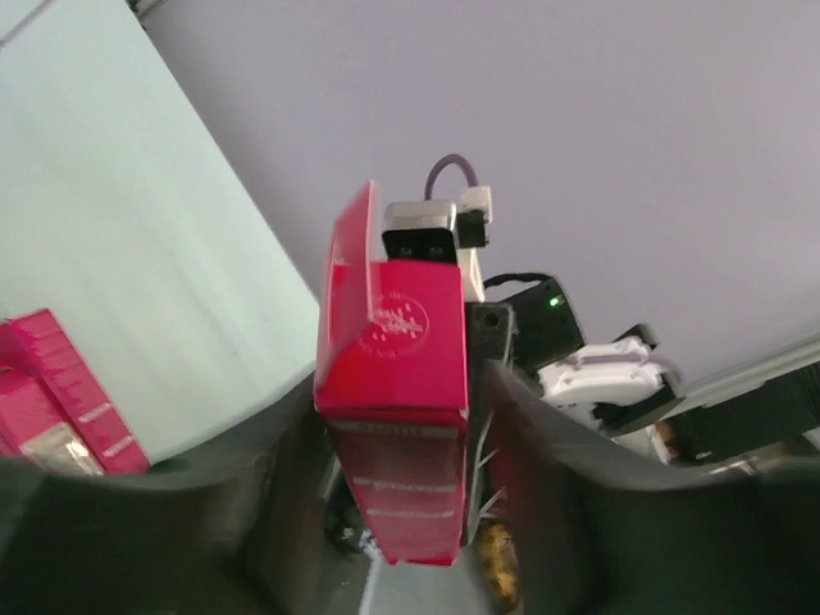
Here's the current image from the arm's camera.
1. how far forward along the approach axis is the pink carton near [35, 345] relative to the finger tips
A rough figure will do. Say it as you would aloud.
twelve centimetres
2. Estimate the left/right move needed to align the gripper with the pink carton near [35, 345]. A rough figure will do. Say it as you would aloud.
twenty-six centimetres to the left
